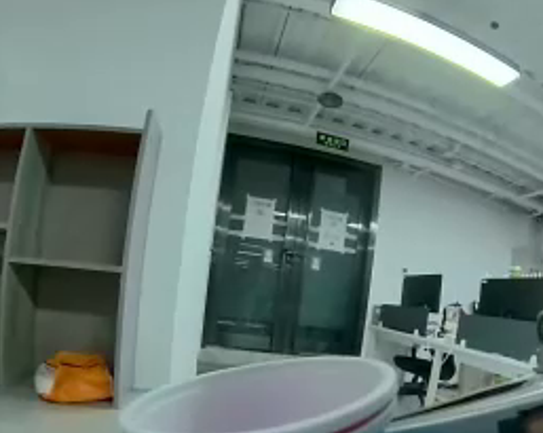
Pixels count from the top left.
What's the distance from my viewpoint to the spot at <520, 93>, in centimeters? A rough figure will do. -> ~225 centimeters.
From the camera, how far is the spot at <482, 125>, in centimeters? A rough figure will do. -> ~294 centimeters.
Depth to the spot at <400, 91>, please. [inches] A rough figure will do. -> ~110 inches.
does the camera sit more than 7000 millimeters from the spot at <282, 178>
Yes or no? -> No.
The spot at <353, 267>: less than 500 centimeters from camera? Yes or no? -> Yes.
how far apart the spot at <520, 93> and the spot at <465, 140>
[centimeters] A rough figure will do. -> ~86 centimeters.
